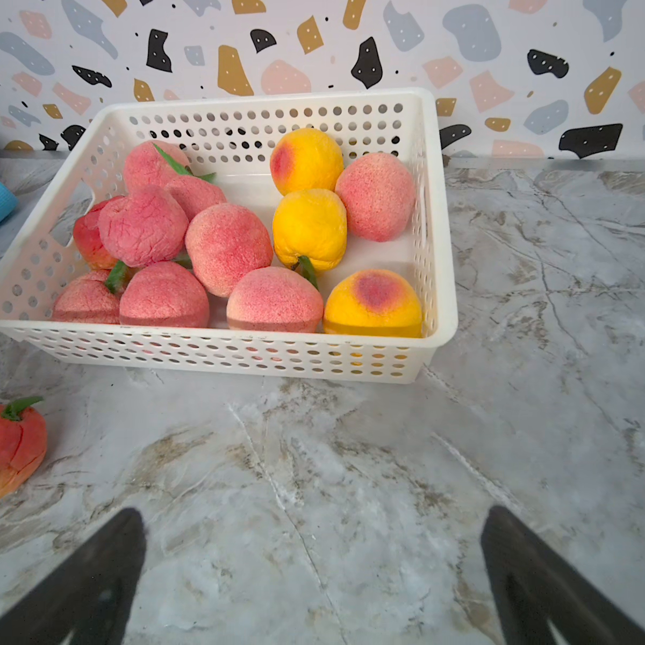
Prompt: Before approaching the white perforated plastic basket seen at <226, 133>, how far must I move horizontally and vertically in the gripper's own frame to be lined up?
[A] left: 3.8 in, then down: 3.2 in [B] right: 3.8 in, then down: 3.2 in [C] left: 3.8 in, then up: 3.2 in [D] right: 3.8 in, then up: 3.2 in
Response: C

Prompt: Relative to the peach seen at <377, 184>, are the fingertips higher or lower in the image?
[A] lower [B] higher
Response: A

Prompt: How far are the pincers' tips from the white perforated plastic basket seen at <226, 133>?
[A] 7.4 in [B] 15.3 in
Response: B

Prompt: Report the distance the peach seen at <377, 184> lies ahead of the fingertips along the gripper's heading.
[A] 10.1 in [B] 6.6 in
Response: A

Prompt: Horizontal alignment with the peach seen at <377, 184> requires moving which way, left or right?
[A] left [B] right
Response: B

